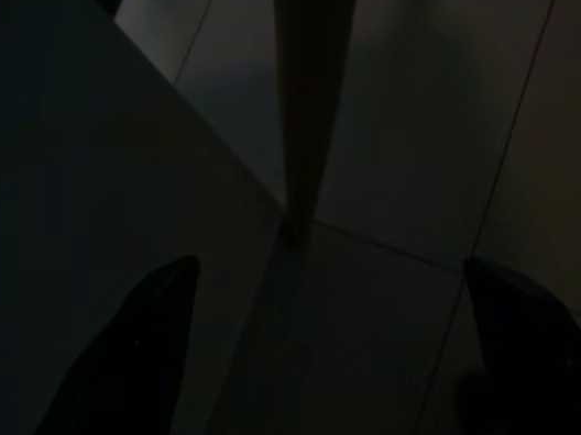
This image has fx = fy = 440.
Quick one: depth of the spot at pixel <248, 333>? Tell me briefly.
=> The spot at pixel <248, 333> lies at roughly 686 millimeters from the camera.
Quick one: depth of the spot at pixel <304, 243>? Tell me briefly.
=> The spot at pixel <304, 243> lies at roughly 696 millimeters from the camera.
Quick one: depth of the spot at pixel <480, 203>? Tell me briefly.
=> The spot at pixel <480, 203> lies at roughly 665 millimeters from the camera.
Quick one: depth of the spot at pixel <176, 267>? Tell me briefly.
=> The spot at pixel <176, 267> lies at roughly 105 millimeters from the camera.
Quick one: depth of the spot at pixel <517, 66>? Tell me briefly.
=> The spot at pixel <517, 66> lies at roughly 698 millimeters from the camera.
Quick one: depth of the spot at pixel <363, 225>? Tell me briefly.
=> The spot at pixel <363, 225> lies at roughly 688 millimeters from the camera.
